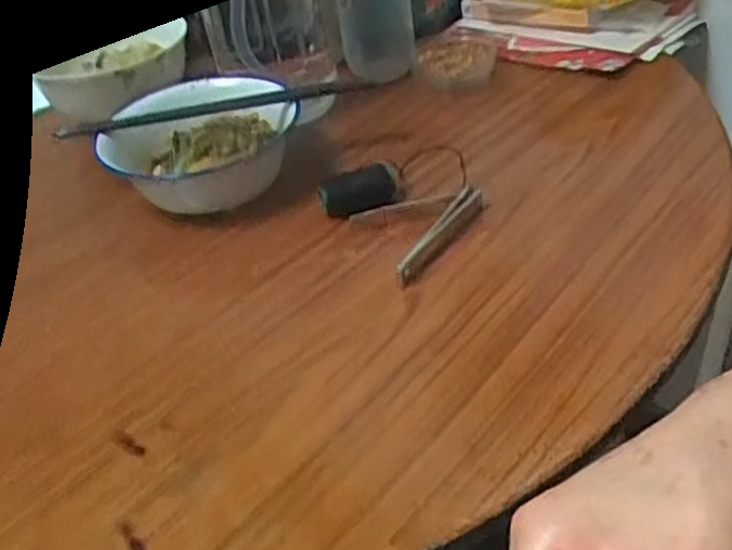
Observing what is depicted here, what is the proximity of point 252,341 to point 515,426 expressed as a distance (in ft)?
0.549

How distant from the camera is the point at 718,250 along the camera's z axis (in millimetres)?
432

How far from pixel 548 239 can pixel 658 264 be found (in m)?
0.070

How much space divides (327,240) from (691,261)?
0.771 feet

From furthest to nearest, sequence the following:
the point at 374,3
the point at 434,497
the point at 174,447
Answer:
1. the point at 374,3
2. the point at 174,447
3. the point at 434,497

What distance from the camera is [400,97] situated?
2.044ft

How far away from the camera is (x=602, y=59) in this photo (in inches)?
25.82

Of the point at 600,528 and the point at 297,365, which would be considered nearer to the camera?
the point at 600,528

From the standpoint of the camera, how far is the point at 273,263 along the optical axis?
0.488 metres

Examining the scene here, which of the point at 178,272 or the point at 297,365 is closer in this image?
the point at 297,365

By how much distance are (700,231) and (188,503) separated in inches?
13.51

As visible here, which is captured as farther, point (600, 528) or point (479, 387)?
point (479, 387)

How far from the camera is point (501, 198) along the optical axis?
51.7 cm

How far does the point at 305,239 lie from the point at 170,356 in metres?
0.131

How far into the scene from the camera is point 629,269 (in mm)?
434

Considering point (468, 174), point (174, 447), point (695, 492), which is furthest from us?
point (468, 174)

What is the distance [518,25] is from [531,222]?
1.149 feet

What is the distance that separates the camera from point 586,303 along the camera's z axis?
41.9 cm

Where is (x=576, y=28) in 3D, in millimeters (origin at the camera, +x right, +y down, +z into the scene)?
(210, -245, 711)

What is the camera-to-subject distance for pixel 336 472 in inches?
13.84

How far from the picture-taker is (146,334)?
45.5 cm

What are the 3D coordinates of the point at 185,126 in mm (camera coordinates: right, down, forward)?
(-141, -116, 559)

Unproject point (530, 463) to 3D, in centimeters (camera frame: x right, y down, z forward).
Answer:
(7.8, 9.0, 33.9)
